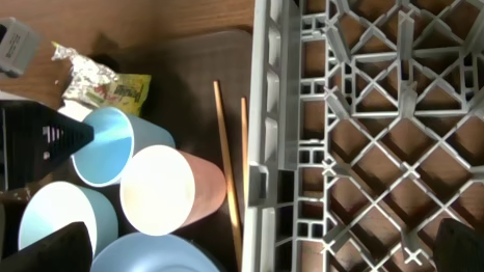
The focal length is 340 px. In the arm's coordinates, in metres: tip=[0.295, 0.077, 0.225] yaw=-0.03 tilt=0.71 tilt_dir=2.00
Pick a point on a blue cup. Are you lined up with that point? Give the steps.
Blue cup: at (115, 126)
Going straight down, the gripper lands at: (356, 211)
Error right in the image ≈ -0.232 m
Error up in the image ≈ 0.083 m
Image right, in the arm's axes = (cos(yaw), sin(yaw)) = (cos(-0.03), sin(-0.03)) = (1.000, -0.030)
Image up, in the arm's axes = (-sin(yaw), cos(yaw)) = (0.030, 1.000)
Move = error right × image right + error up × image up = -0.232 × (1.000, -0.030) + 0.083 × (0.030, 1.000) = (-0.230, 0.090) m
Target = tip + move = (0.295, 0.077) + (-0.230, 0.090) = (0.065, 0.167) m
Length of the move = √((-0.230)² + 0.090²) = 0.247 m
Lined up (within 0.02 m)? 0.247 ≥ 0.02, so no
